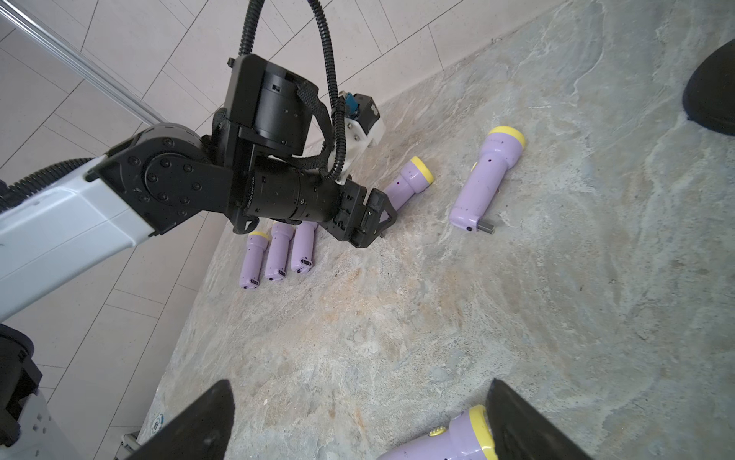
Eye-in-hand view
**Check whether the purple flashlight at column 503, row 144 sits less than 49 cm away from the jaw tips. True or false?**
True

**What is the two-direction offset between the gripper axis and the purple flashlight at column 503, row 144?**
17.4 cm right, then 5.0 cm up

